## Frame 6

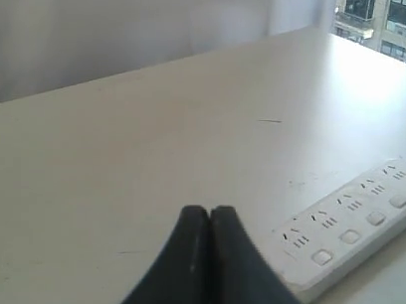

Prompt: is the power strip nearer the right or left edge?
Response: right

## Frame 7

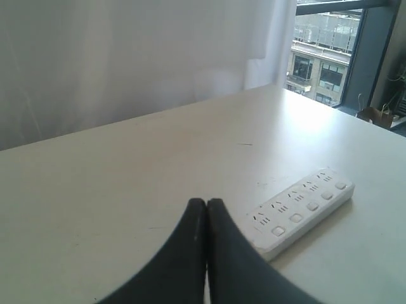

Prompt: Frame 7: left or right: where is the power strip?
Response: right

